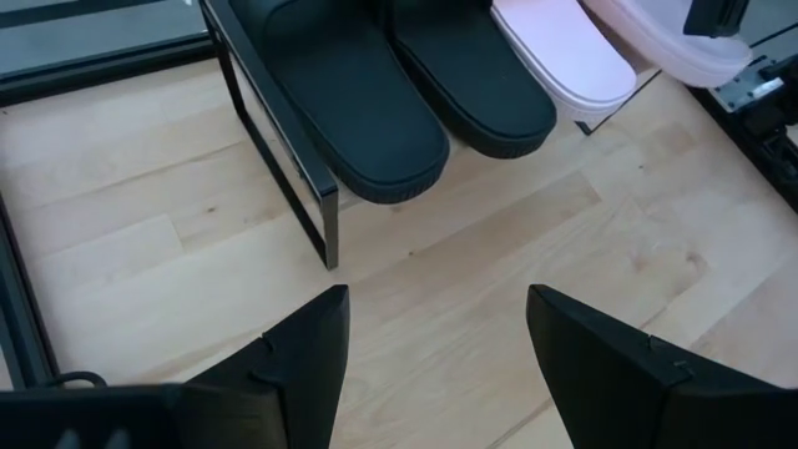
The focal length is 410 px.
Hand cam up/down from the gripper's centerline for the black slides located at (362, 119): Up.
jaw tips to the black slides located at (362, 119) forward along the approach axis: 16 cm.
the black slides located at (362, 119) left/right from fingers: Left 4 cm.
